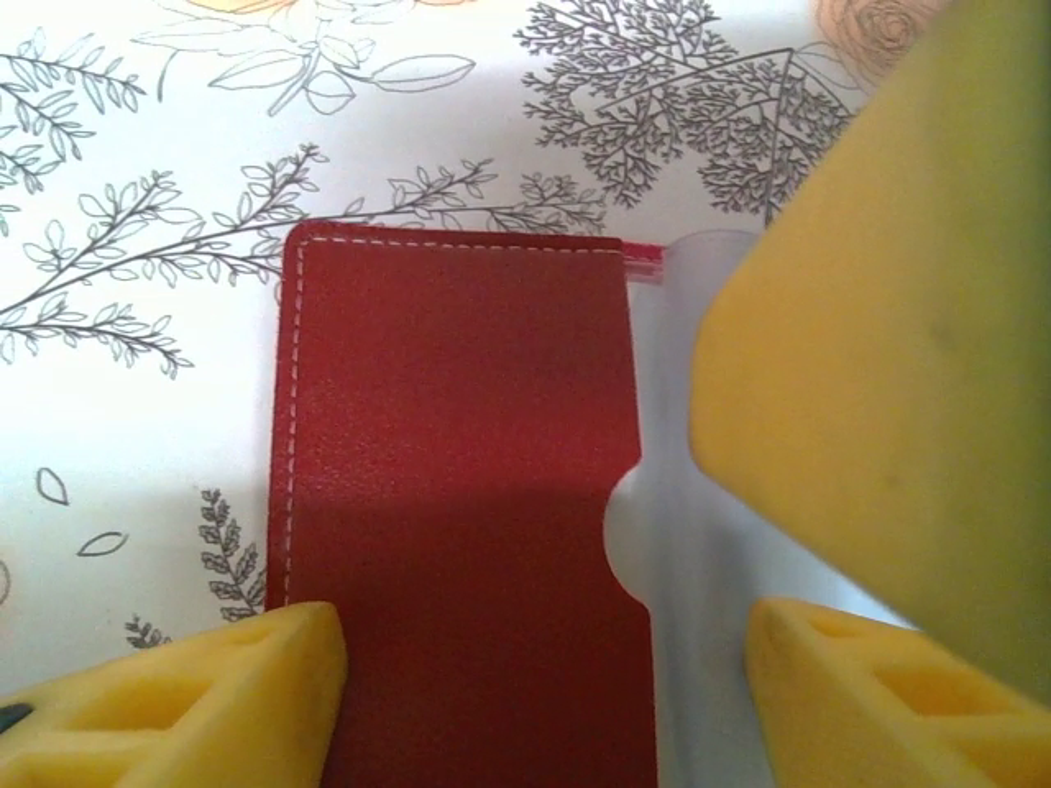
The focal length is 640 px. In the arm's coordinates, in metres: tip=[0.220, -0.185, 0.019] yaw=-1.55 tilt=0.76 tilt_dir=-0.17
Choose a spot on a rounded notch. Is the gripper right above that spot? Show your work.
Rounded notch: pixel (629, 529)
Where the gripper would land: (537, 627)
Error right in the picture ≈ 0.016 m
Error up in the picture ≈ 0.015 m
Picture right, in the arm's axes = (cos(yaw), sin(yaw)) = (cos(-1.55), sin(-1.55)) = (0.021, -1.000)
Picture up, in the arm's axes = (-sin(yaw), cos(yaw)) = (1.000, 0.021)
Move = error right × picture right + error up × picture up = 0.016 × (0.021, -1.000) + 0.015 × (1.000, 0.021) = (0.015, -0.016) m
New position = tip + move = (0.220, -0.185) + (0.015, -0.016) = (0.235, -0.201) m
Length of the move = √(0.015² + (-0.016)²) = 0.022 m
Lined up (within 0.02 m)? 0.022 ≥ 0.02, so no
